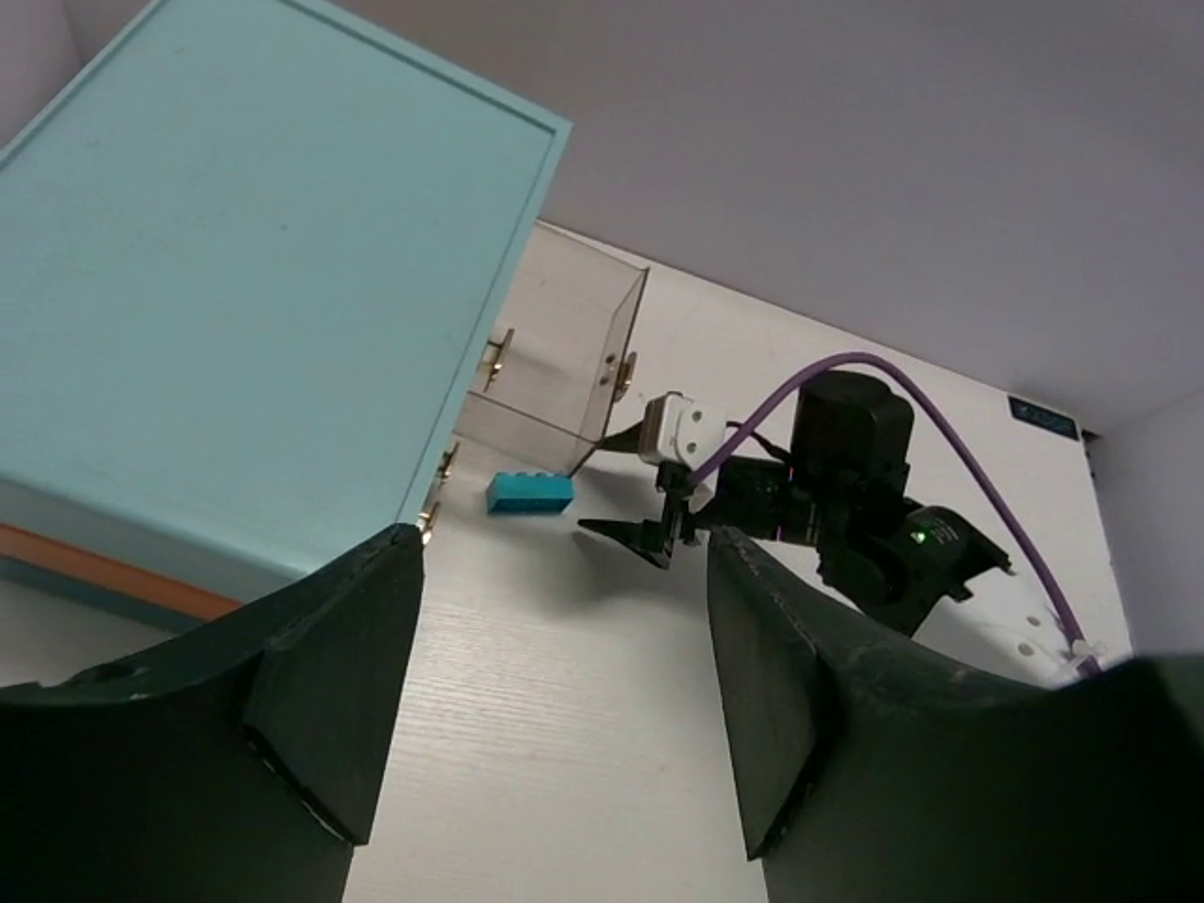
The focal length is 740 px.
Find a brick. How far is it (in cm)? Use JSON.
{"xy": [531, 491], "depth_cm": 57.8}
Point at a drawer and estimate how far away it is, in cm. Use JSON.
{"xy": [557, 358], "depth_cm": 67.8}
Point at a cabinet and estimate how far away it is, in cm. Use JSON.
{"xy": [245, 283], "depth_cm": 34.3}
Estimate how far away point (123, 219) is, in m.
0.335
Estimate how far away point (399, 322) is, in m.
0.363
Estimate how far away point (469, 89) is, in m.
0.441
